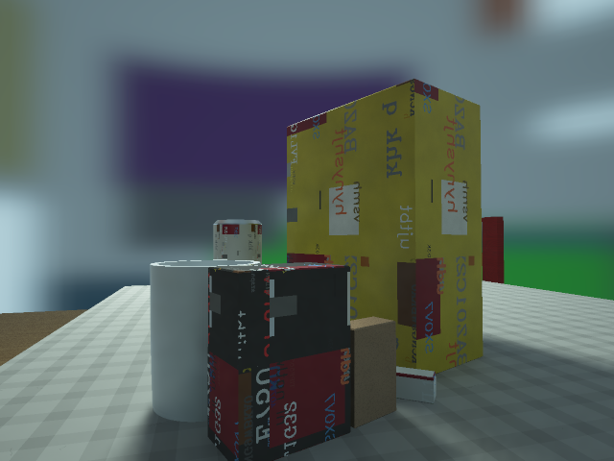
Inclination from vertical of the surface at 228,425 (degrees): 0
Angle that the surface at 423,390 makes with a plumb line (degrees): 0
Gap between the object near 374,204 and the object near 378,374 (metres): 0.056
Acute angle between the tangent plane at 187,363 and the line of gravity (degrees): 2
